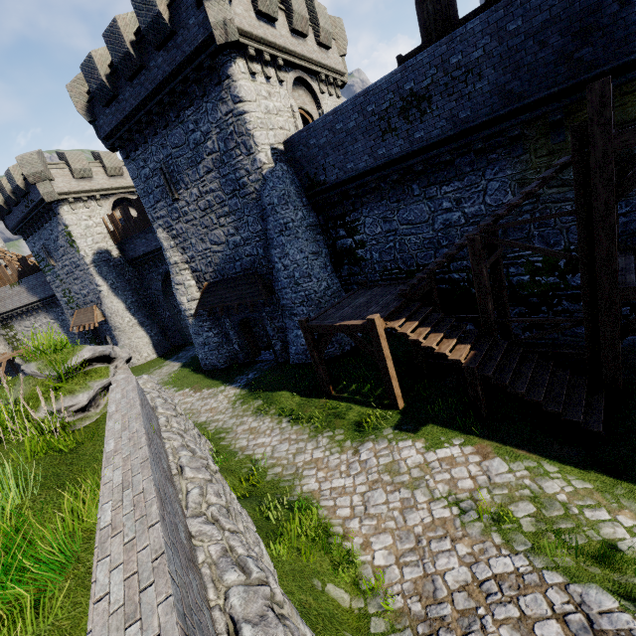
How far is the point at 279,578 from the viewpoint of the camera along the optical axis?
5121 mm

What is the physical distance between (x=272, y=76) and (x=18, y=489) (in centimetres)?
1696

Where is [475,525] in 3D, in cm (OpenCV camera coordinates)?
(300, 394, 605)

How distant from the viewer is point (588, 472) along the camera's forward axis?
6438 millimetres

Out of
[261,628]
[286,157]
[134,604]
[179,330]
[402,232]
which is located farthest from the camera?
[179,330]

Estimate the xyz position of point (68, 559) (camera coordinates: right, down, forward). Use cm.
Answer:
(-233, 226, 297)

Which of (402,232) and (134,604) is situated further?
(402,232)

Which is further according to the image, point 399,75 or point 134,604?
point 399,75

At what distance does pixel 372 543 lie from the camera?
21.0ft

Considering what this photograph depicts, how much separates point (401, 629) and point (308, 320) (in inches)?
317

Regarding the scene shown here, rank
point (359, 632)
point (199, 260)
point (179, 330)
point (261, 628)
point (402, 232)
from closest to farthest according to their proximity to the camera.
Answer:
1. point (261, 628)
2. point (359, 632)
3. point (402, 232)
4. point (199, 260)
5. point (179, 330)

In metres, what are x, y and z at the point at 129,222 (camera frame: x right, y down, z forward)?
(-14.53, -7.40, 24.53)

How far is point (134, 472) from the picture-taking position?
345cm

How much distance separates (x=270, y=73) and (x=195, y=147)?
4.82m

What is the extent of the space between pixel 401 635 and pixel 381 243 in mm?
12410

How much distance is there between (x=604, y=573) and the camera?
4770mm

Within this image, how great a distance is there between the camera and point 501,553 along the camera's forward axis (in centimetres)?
539

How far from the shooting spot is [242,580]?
3.23 m

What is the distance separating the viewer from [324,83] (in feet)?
60.0

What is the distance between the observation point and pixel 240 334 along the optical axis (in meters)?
19.2

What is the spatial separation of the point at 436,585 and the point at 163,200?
781 inches

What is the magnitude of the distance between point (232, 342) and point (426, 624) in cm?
1705
